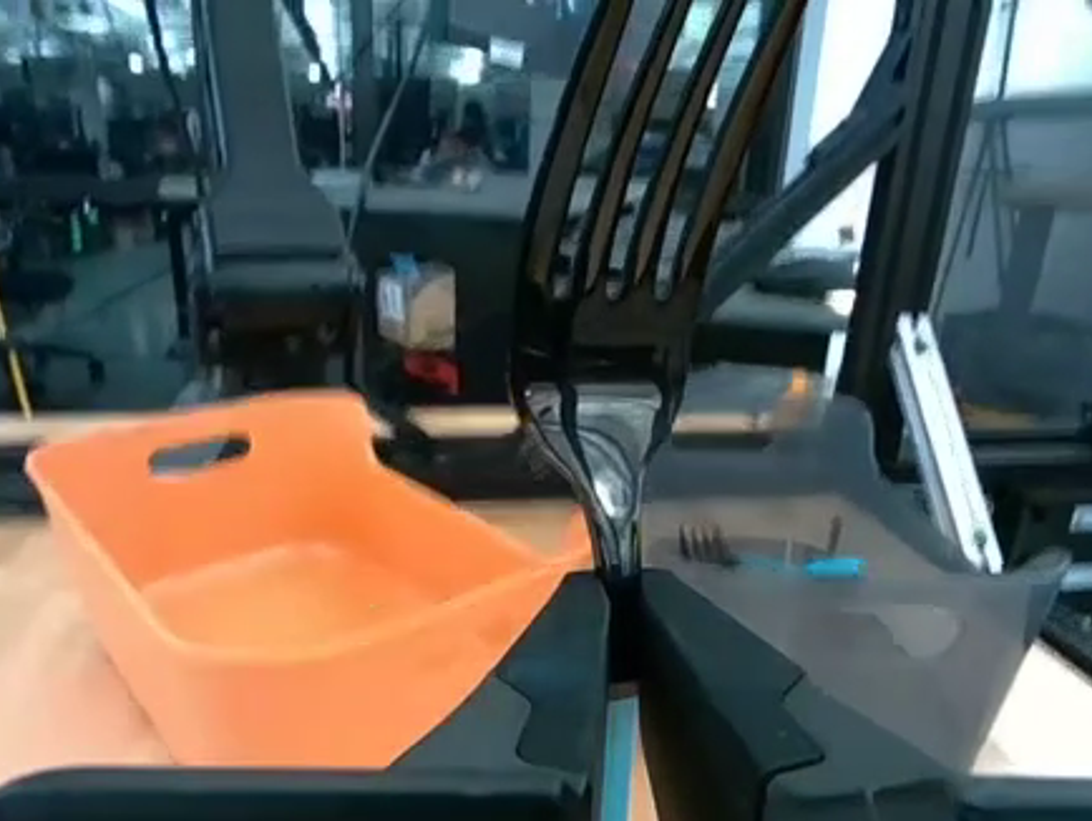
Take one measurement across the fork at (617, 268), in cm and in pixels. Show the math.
Physical size ~ 2.4 cm
Edge pixels: (523, 241), (702, 293)
Size in pixels = sqrt((702 - 523)**2 + (293 - 241)**2) = 186 px
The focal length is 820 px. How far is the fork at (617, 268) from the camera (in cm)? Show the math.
Depth = focal length * physical size / size in pixels = 820 * 2.4 / 186 = 10.6 cm
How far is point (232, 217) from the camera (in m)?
0.398
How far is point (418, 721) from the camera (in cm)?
22.9
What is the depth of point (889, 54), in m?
0.436
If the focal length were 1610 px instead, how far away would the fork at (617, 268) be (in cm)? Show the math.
Depth = focal length * physical size / size in pixels = 1610 * 2.4 / 186 = 20.8 cm
